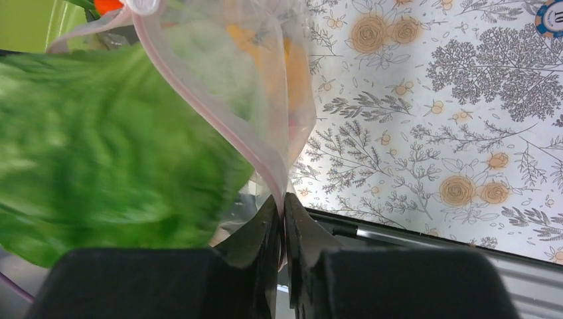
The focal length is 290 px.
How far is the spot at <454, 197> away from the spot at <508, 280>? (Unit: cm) I get 37.5 cm.
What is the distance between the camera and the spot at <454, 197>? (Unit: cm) Maybe 35.5 cm.
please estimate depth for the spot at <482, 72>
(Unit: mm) Depth: 321 mm.
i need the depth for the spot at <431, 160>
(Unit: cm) 35.4 cm from the camera.
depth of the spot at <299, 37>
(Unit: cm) Maybe 36.2 cm.
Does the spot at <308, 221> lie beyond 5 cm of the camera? Yes
